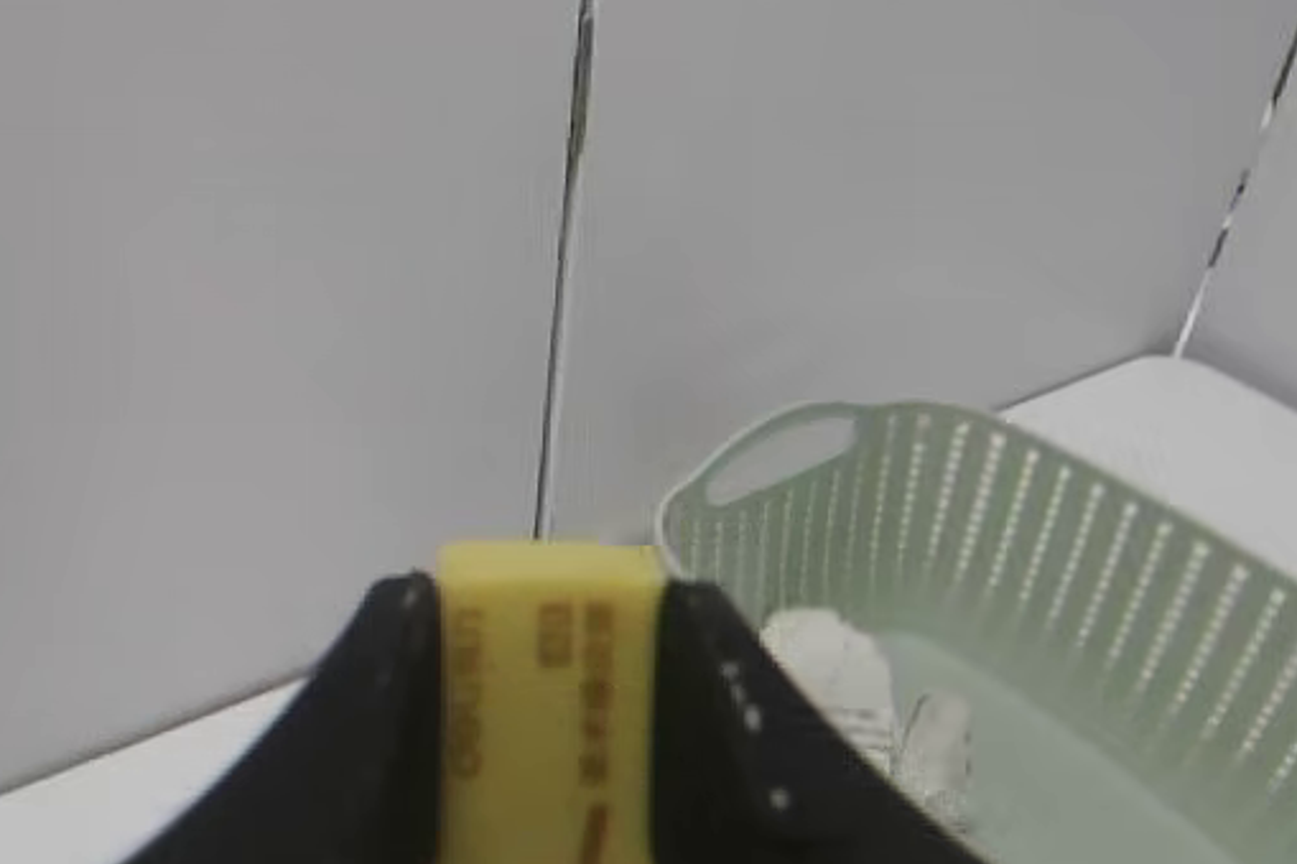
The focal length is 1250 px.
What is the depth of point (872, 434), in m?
0.41
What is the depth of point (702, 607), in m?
0.11
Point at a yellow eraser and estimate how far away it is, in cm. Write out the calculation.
Pixel: (549, 623)
Edges: (445, 732), (649, 733)
Span in the image = sqrt((649 - 445)^2 + (733 - 732)^2) = 204 px
True span ≈ 1.7 cm
Depth = focal length * true span / span in the image = 1250 * 1.7 / 204 = 10.4 cm
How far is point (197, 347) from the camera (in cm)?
32.7
